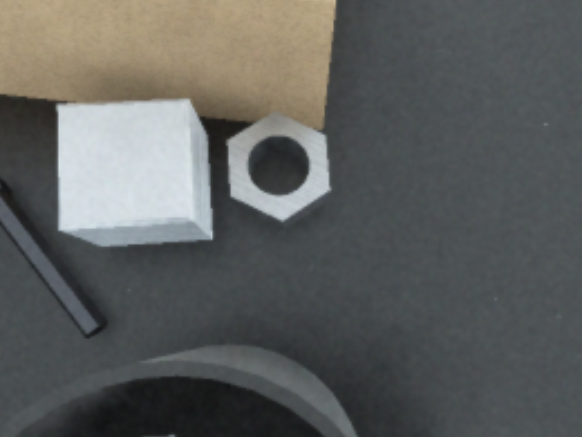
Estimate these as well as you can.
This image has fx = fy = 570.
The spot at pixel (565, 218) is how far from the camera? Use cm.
20 cm
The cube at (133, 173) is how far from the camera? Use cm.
17 cm
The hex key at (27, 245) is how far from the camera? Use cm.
20 cm
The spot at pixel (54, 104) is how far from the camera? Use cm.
21 cm
